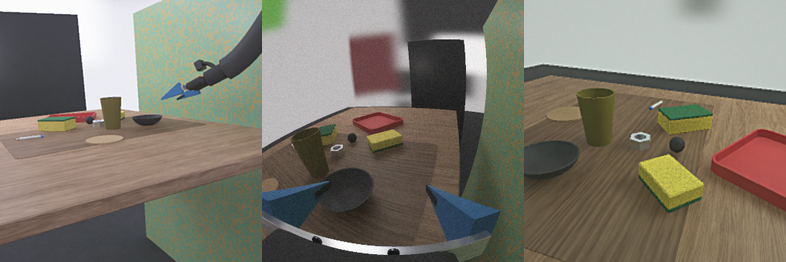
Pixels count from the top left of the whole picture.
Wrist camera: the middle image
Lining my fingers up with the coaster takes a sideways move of 324 millimeters to the left.
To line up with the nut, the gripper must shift left.
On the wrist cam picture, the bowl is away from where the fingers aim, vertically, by 49 millimeters down.
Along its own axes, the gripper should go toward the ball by 114 millimeters to the left and 49 millimeters up.
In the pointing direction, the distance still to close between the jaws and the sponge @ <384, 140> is 219 millimeters.
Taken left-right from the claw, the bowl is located 70 millimeters to the left.
